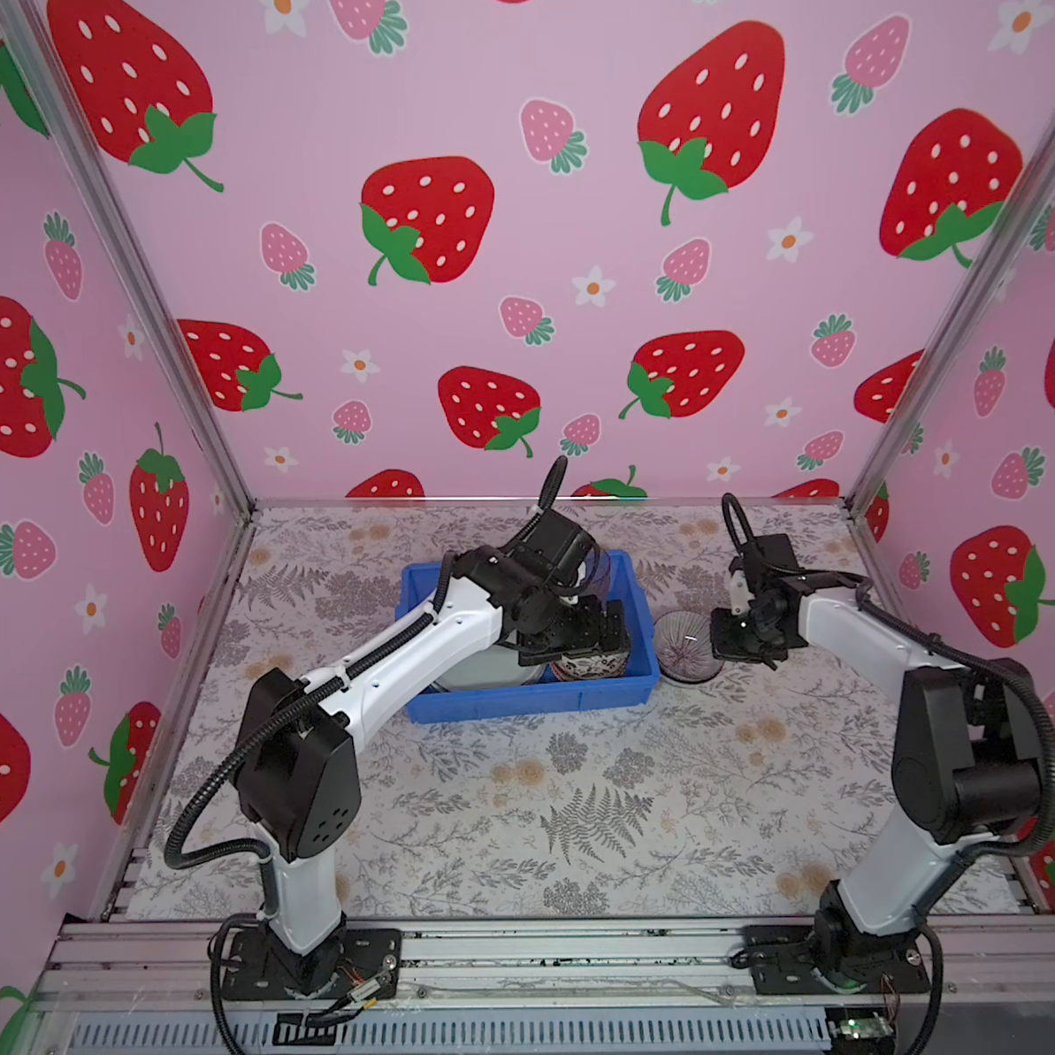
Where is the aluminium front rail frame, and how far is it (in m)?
(100, 986), 0.745 m
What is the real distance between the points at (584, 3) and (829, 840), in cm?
104.9
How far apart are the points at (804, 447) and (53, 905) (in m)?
1.316
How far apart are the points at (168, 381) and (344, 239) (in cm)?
36.9
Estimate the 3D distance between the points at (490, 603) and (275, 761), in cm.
21.5
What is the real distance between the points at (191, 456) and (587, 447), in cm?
69.7
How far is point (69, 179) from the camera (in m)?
0.799
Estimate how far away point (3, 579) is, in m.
0.698
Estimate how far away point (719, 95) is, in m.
0.775
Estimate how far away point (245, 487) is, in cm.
123.6
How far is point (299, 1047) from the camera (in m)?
0.726
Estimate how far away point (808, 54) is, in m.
0.743
